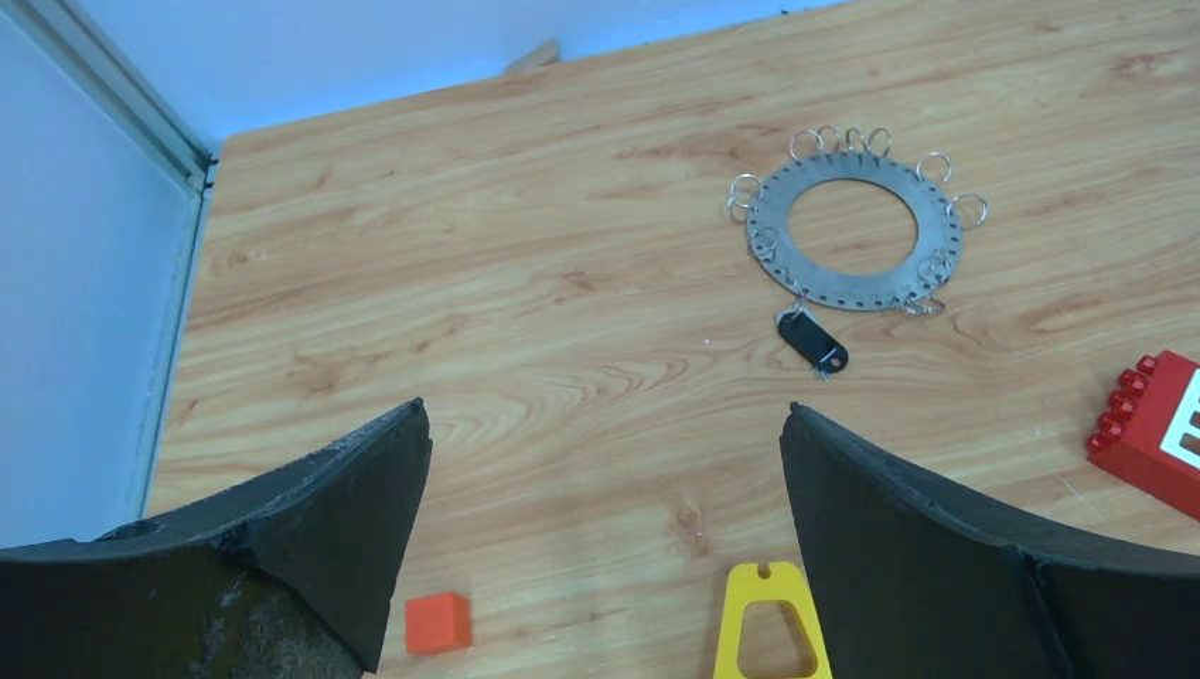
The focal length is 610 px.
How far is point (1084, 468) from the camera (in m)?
0.322
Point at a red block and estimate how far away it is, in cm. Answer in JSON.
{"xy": [1144, 444], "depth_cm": 29.4}
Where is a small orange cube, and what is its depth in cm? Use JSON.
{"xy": [435, 614], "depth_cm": 29.9}
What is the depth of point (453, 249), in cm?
44.9
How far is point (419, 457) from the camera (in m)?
0.143
